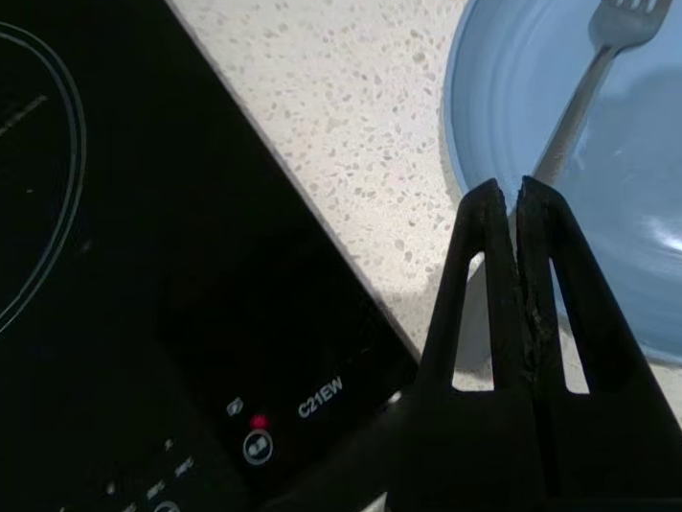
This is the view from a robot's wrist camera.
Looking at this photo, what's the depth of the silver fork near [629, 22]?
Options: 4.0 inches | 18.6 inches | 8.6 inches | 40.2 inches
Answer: 8.6 inches
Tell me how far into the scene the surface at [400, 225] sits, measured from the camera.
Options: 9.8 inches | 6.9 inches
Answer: 9.8 inches
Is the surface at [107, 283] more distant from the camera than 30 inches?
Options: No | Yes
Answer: No
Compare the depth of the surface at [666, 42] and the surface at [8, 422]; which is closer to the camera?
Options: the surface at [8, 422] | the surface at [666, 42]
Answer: the surface at [666, 42]
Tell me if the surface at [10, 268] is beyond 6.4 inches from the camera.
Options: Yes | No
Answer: Yes
